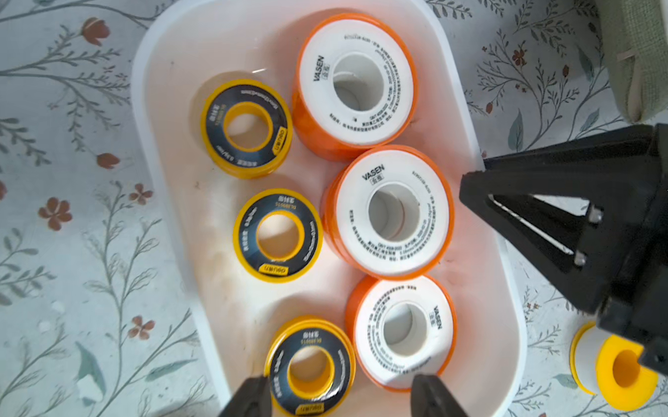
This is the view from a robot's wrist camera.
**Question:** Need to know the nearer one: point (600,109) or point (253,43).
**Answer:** point (253,43)

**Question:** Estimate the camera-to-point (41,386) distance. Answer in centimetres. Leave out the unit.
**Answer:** 19.8

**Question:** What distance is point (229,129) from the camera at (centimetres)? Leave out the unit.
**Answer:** 21.4

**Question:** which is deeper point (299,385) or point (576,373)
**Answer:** point (576,373)

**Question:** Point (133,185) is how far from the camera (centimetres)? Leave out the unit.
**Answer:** 21.0

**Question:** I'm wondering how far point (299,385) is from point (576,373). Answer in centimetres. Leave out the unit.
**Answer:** 23.1

